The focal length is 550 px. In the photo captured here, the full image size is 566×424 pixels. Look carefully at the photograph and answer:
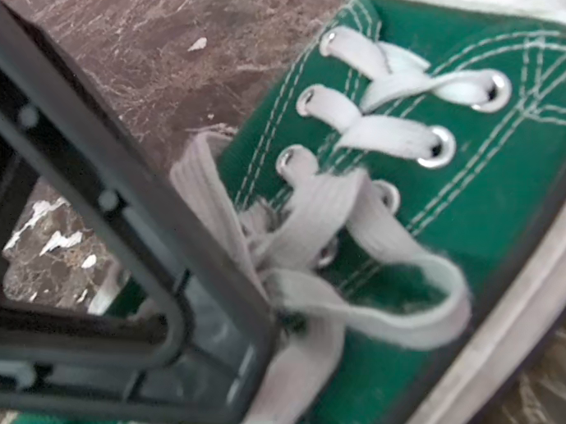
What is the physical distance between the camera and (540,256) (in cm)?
11.6

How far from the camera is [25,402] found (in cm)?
7.7

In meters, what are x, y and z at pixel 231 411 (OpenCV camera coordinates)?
(-0.008, 0.027, 0.082)

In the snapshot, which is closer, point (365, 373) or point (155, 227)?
point (155, 227)

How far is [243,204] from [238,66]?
116 mm

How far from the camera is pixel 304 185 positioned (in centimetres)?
12.6

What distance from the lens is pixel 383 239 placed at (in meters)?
0.121

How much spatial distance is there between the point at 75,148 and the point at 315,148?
7.3 centimetres

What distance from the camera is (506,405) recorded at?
0.412 ft

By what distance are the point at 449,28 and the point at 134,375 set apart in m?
0.108

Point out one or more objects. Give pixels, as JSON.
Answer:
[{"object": "laces", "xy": [323, 242]}]

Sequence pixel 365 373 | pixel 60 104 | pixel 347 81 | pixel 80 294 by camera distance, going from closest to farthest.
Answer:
1. pixel 60 104
2. pixel 365 373
3. pixel 347 81
4. pixel 80 294

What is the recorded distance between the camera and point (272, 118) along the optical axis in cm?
15.3

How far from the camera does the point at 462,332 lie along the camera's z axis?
0.111 meters

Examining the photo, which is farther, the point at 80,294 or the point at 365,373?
the point at 80,294

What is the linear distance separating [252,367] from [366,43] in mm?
93

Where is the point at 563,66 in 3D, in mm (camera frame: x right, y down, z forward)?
(62, -31, 126)

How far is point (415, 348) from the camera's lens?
110mm
